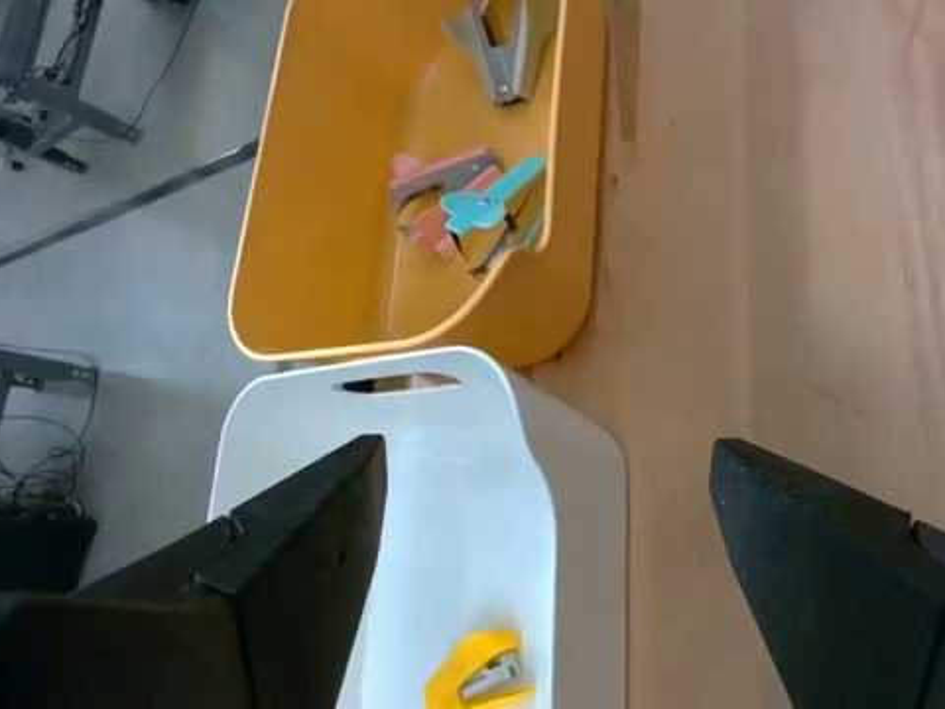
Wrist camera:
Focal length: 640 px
- Tell me the horizontal and vertical moves to align the end effector with the yellow stapler.
- 2.2 centimeters left and 12.8 centimeters down should do it.
- find the forward offset of the orange bin at 349,197 from the fingertips along the gripper's pointing direction
- 22.7 centimeters in the pointing direction.
- How much more forward travel do the fingers need to be level with the white bin at 467,495?
- 13.5 centimeters ahead.
- Must the end effector translate rightward to align with the orange bin at 349,197?
- nope
- Left or right: where is the white bin at 467,495 relative to the jaws?
- My answer: left.
- In the direction the gripper is pointing, how far off is the yellow stapler?
- 7.8 centimeters ahead.
